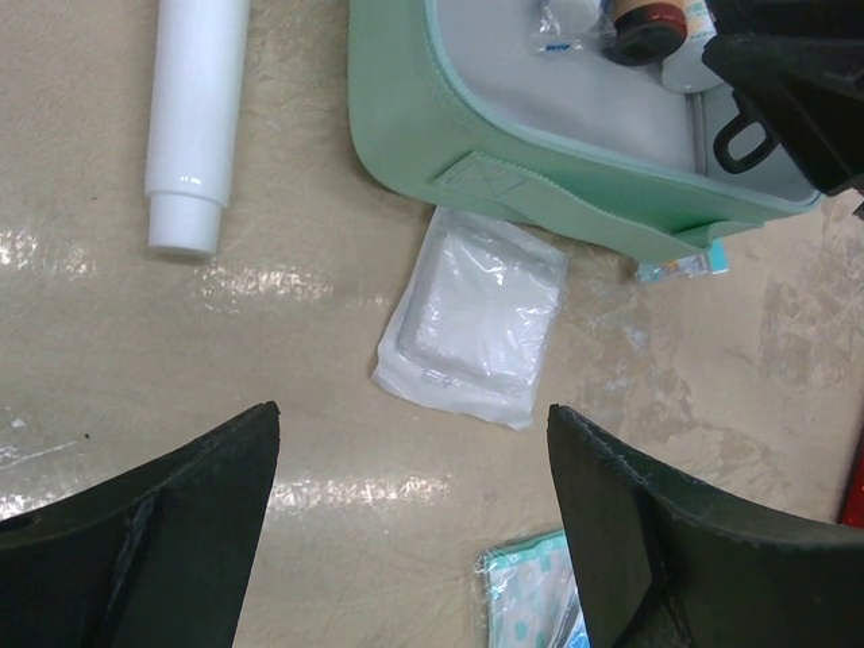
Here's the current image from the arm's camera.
How far is it from the fingertips to the white bottle @ 203,33?
Options: 28.1 cm | 16.9 cm

16.9 cm

